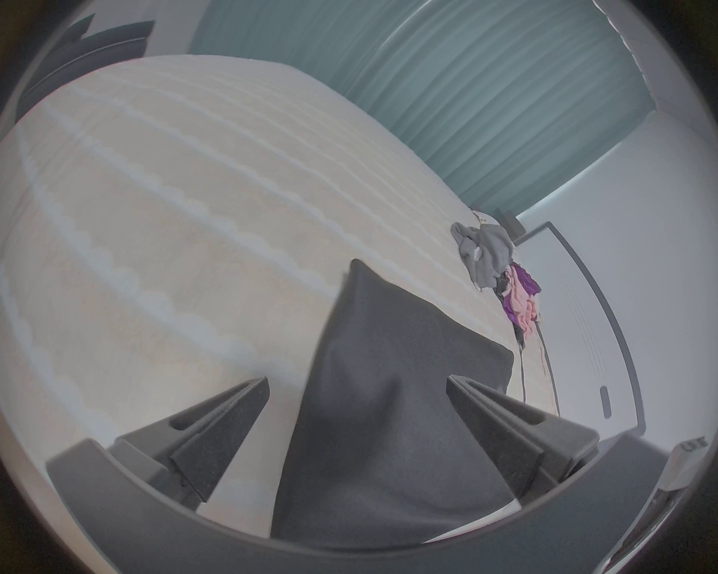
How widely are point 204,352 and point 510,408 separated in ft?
0.490

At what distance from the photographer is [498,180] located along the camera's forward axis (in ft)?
4.002

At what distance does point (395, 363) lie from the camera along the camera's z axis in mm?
142

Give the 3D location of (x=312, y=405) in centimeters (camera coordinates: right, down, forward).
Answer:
(-2.8, 7.4, 10.9)

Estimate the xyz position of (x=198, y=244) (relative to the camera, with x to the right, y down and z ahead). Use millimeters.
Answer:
(-114, -31, 113)

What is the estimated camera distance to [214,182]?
140mm

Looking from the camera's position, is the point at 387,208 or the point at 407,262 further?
the point at 387,208

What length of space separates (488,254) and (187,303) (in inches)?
21.39

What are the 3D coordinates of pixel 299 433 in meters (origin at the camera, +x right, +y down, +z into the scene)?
(-0.035, 0.088, 0.098)

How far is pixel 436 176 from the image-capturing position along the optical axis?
3.115 ft

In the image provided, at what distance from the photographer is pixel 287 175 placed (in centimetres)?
20.2

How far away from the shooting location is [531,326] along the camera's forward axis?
1.742 feet

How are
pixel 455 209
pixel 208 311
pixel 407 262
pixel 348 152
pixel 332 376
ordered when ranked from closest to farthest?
pixel 208 311, pixel 332 376, pixel 407 262, pixel 348 152, pixel 455 209

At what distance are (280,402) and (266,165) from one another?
235 millimetres

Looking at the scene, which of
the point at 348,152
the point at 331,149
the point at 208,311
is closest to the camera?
the point at 208,311

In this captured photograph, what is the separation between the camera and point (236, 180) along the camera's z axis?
0.510ft

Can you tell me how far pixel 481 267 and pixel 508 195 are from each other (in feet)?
4.941

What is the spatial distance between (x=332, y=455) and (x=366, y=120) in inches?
39.73

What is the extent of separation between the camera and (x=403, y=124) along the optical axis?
3.638 ft

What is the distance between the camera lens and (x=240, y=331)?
0.360 ft

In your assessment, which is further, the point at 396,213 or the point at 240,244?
the point at 396,213

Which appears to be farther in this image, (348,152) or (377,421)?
(348,152)

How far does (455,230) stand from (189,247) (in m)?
0.576
